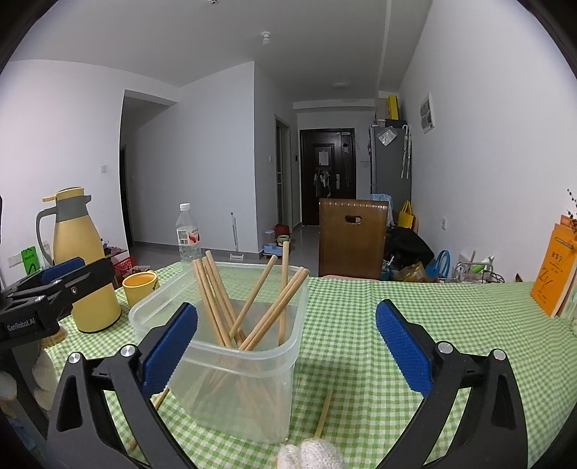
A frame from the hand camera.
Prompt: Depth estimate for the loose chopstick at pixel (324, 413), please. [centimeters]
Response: Its depth is about 22 cm.

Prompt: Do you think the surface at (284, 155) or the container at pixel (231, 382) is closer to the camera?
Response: It looks like the container at pixel (231, 382) is nearer.

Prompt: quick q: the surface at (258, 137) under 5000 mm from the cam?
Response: yes

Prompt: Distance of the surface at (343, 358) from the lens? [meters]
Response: I'd estimate 0.32 m.

